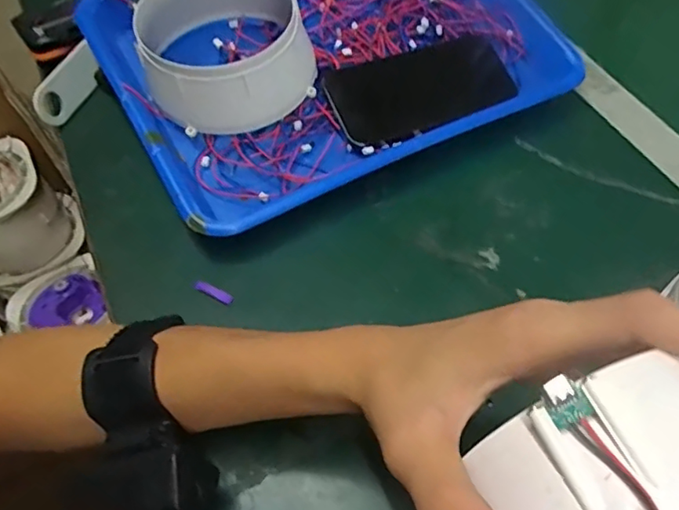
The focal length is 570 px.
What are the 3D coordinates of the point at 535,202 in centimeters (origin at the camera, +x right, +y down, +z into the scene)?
(14.4, -3.6, 40.7)

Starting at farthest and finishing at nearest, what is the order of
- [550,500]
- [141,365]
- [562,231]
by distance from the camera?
[562,231]
[141,365]
[550,500]

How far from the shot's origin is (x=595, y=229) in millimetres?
384

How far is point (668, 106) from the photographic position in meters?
1.016

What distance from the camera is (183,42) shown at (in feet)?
1.584

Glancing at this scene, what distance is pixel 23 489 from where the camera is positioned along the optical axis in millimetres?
501

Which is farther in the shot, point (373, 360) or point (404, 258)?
point (404, 258)

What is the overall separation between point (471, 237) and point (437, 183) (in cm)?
4.8

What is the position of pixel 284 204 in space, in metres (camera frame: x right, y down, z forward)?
(-0.035, -0.031, 0.392)

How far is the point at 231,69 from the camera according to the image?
40.5 centimetres

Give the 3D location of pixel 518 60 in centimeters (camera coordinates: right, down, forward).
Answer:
(15.4, -16.1, 49.0)

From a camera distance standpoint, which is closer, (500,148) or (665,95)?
(500,148)

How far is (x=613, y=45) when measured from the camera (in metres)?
0.997

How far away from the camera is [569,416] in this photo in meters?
0.155

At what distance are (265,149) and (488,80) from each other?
19.4 centimetres

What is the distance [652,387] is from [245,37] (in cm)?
43.4

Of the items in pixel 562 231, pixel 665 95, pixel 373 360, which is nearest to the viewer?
pixel 373 360

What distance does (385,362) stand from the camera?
22.8cm

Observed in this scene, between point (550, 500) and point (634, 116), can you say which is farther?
point (634, 116)

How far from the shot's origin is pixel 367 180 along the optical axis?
0.408 m

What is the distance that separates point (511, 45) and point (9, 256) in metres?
0.624

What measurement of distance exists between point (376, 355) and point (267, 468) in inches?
4.35

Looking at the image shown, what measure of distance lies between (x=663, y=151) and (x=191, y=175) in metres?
0.351
